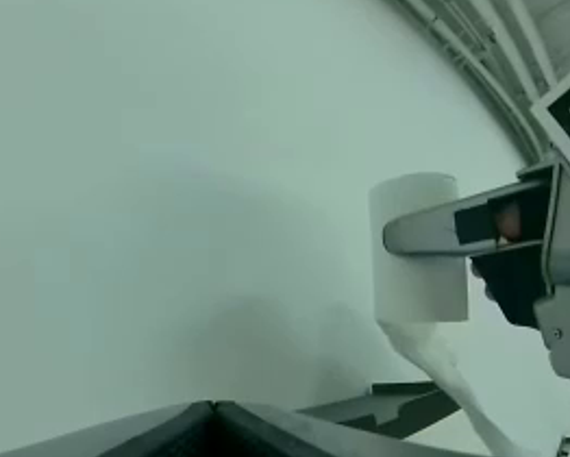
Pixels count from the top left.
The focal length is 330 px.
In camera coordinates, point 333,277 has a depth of 32.8cm.
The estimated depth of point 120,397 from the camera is 16.3cm.
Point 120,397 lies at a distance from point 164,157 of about 17.9cm.
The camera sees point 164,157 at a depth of 24.6cm.
